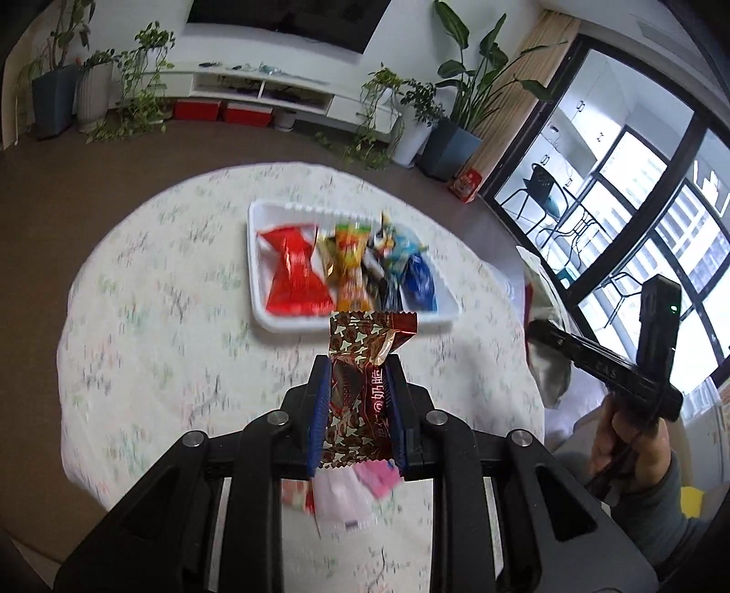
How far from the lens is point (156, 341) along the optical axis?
24.1 centimetres

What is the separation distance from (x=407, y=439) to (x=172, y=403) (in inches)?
9.67

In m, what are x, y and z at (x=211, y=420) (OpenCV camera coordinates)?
(-0.137, 0.119, 0.223)

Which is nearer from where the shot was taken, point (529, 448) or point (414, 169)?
point (529, 448)

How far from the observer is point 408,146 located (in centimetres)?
222.0

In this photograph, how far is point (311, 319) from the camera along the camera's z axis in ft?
1.023

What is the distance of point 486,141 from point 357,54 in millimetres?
1514

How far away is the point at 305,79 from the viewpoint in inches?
67.41

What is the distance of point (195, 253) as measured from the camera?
331mm

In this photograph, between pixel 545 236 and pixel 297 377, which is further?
pixel 545 236

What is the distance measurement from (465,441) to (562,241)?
3499 mm

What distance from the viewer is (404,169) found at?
7.767 feet

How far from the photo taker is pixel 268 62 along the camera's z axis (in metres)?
1.526

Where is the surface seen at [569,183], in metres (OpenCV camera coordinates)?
(2.462, -1.300, 2.393)

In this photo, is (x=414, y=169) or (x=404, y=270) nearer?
(x=404, y=270)

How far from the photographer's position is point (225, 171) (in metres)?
0.477

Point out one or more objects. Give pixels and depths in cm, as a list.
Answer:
- white rectangular plastic tray [258,292]: 29.5 cm

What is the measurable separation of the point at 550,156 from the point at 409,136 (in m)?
1.785
